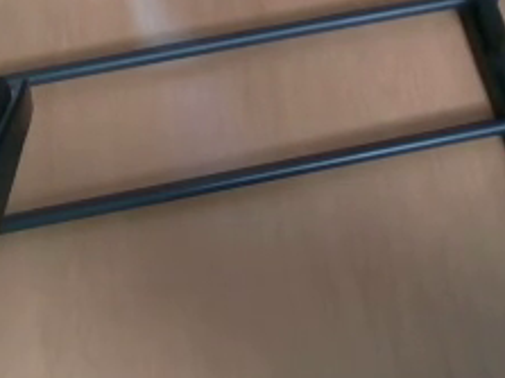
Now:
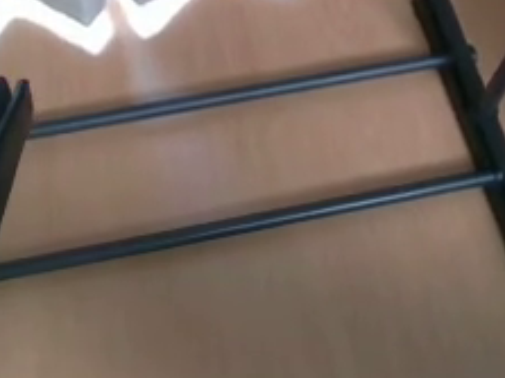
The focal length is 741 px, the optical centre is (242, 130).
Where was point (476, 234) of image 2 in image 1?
[494, 184]
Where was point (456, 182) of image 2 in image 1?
[474, 130]
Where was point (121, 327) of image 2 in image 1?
[126, 279]
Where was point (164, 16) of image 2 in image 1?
out of view
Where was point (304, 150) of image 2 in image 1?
[315, 96]
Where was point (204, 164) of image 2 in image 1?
[211, 110]
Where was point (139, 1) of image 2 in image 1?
out of view
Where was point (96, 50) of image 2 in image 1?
out of view
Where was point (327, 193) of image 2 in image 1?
[339, 141]
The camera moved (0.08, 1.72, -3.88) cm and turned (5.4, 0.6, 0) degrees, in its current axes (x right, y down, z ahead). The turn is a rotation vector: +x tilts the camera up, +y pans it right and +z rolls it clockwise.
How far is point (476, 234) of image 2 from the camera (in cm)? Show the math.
In image 1: (494, 184)
Lens distortion: small
Corrected for the turn = (494, 184) rotated by (-5.4, -0.6, 0) degrees = (488, 255)
Parallax in y = 255 - 234 = 21 px
Pixels from centre = 255 - 130 = 125 px
Depth = (focal length × move down - pixels from centre × move ahead) / parallax = (741 × 1.72 - 125 × (-3.88)) / 21 = (1274.52 - (-485)) / 21 = 1759.52 / 21 = 83.8 cm
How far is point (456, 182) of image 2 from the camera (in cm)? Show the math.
In image 1: (474, 130)
Lens distortion: small
Corrected for the turn = (474, 130) rotated by (-5.4, -0.6, 0) degrees = (467, 200)
Parallax in y = 200 - 182 = 18 px
Pixels from centre = 200 - 130 = 70 px
Depth = (focal length × move down - pixels from centre × move ahead) / parallax = (741 × 1.72 - 70 × (-3.88)) / 18 = (1274.52 - (-271.6)) / 18 = 1546.12 / 18 = 85.9 cm
